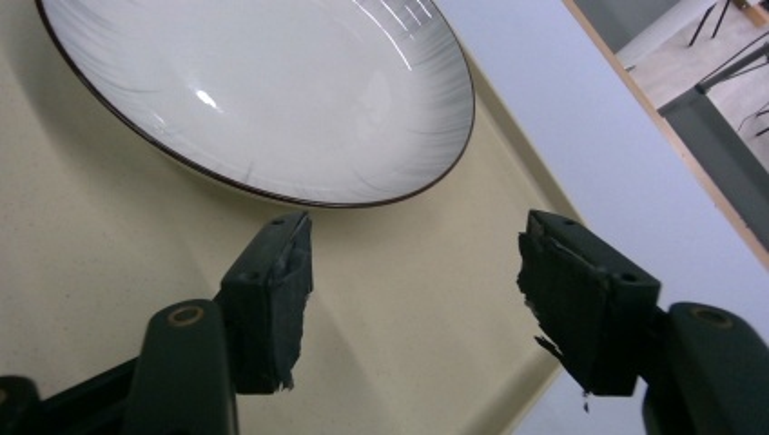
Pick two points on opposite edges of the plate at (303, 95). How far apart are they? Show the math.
Actual size ≈ 15.6 cm
Edges: (102, 103), (472, 103)
Apparent size = 472 − 102 = 370 px
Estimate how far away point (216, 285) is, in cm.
13.8
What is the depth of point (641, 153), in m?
0.35
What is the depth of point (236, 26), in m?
0.19
